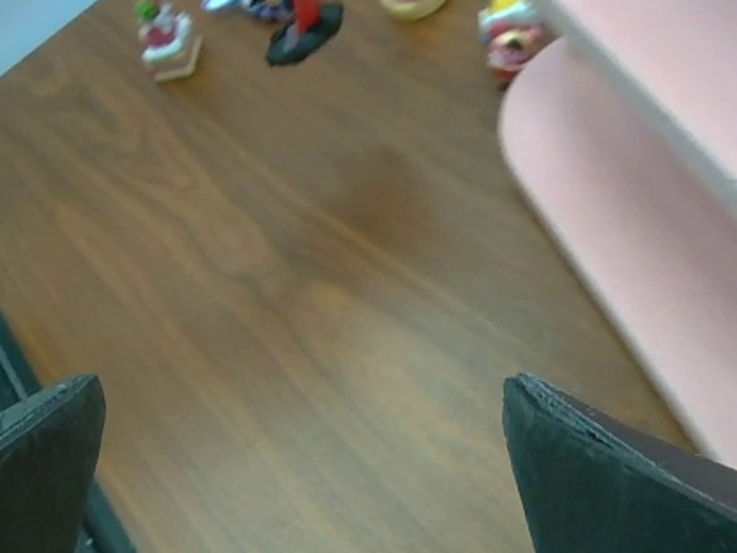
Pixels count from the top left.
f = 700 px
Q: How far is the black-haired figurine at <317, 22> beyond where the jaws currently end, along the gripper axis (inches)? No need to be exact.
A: 13
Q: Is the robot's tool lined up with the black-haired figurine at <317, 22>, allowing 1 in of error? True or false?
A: False.
